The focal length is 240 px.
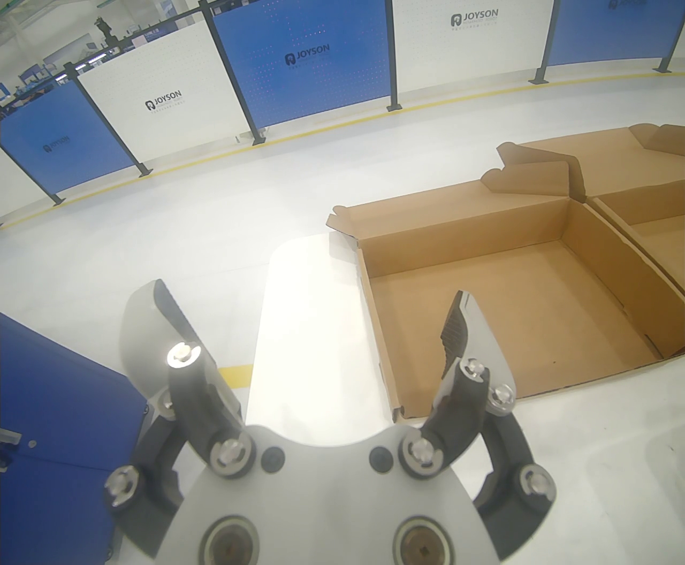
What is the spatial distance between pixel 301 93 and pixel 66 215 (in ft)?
8.909

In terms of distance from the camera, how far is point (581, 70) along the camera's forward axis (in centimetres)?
230.6

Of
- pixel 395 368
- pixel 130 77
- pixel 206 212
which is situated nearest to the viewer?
pixel 395 368

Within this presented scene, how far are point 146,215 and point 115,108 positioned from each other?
122.0 centimetres

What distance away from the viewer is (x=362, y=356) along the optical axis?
1.079 ft

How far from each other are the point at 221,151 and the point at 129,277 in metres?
1.758

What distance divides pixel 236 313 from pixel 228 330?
97 mm

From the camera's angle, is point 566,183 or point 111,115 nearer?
point 566,183

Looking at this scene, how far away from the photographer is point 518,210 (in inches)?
13.98

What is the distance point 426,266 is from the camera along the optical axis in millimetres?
403

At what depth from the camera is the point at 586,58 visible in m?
2.285

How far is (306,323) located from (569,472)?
321 millimetres

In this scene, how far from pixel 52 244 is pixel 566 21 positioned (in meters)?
5.013

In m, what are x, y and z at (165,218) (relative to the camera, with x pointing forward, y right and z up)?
(2.031, -1.393, 0.528)

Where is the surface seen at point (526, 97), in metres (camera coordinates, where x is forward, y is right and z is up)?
(2.097, 1.734, 1.611)

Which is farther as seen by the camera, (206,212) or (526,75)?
(526,75)

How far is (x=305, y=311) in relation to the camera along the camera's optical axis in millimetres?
395

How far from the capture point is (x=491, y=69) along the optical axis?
229.0cm

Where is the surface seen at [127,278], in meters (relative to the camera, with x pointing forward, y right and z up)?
(1.620, -1.369, 0.015)

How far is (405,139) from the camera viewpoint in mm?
1987

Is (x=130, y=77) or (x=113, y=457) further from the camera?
(x=130, y=77)

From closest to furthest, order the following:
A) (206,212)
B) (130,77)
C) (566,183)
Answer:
(566,183)
(206,212)
(130,77)

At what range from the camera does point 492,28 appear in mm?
2077
